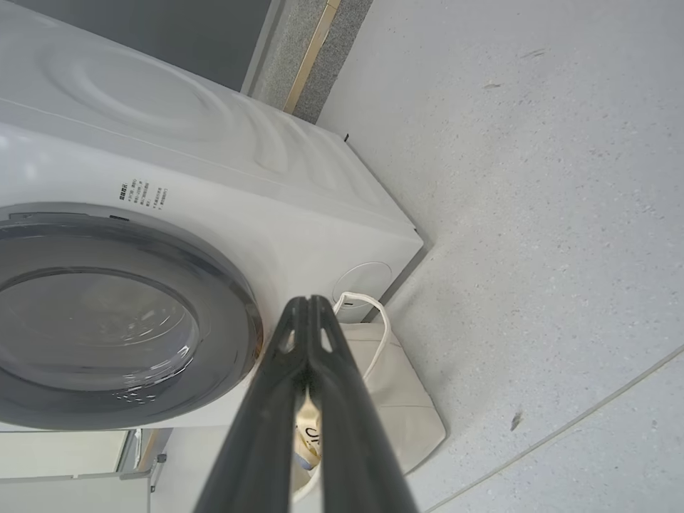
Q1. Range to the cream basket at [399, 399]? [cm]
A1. about 53.0 centimetres

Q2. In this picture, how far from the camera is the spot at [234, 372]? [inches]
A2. about 23.6 inches

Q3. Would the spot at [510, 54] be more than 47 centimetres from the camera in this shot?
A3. yes

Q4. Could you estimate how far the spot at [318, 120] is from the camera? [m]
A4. about 1.096 metres

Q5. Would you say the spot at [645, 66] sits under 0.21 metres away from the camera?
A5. no

